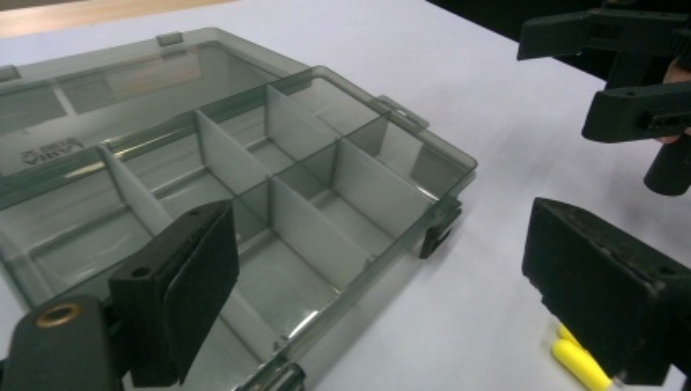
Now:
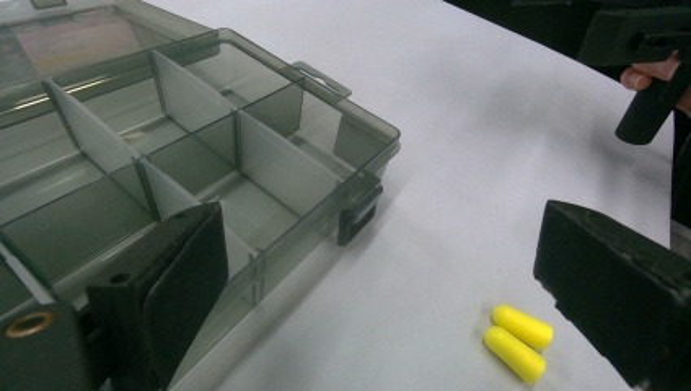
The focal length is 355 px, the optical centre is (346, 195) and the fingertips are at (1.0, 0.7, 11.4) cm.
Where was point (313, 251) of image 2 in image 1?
[399, 262]
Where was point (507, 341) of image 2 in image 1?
[574, 354]
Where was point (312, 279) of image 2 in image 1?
[397, 286]
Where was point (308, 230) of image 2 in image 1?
[406, 243]
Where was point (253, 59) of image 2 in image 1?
[344, 93]
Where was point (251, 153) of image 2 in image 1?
[345, 175]
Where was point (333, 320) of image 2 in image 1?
[417, 322]
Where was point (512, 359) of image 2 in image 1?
[579, 370]
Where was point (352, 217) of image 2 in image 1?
[438, 234]
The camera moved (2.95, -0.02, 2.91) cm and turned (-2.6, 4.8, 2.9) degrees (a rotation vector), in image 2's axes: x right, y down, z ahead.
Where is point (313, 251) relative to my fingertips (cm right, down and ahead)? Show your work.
Same point in image 1: (399, 262)
Lens distortion: small
Without the rotation = (399, 262) rotated by (2.6, -4.8, -2.9) degrees = (371, 243)
Disparity in x = 371 - 313 = 58 px
Pixels from centre = 371 - 346 = 25 px
Depth = (focal length * move right - pixels from centre * move ahead) / disparity = (355 * 2.95 - 25 * 2.91) / 58 = (1047.25 - 72.75) / 58 = 974.5 / 58 = 16.8 cm
Right of the camera = (x - centre x) * depth / focal length = (313 - 346) * 16.8 / 355 = -1.6 cm
Down from the camera = (y - centre y) * depth / focal length = (251 - 195) * 16.8 / 355 = 2.7 cm
Offset = (right, down, depth) - fingertips = (-1.6, 2.7, 16.8) - (1.0, 0.7, 11.4) = (-2.6, 2.0, 5.4) cm
Would the fingertips close on that exact spot? no
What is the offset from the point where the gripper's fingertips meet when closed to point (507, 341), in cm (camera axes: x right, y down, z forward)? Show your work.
Same point in image 1: (574, 354)
Lens distortion: small, but there's too little parallax to triangulate reliably
Depth ~ 15.2 cm
Right of the camera = (x - centre x) * depth / focal length = (507 - 346) * 15.2 / 355 = 6.9 cm
Down from the camera = (y - centre y) * depth / focal length = (341 - 195) * 15.2 / 355 = 6.3 cm
Offset = (right, down, depth) - fingertips = (6.9, 6.3, 15.2) - (1.0, 0.7, 11.4) = (5.9, 5.6, 3.8) cm
Would the fingertips close on that exact spot? no
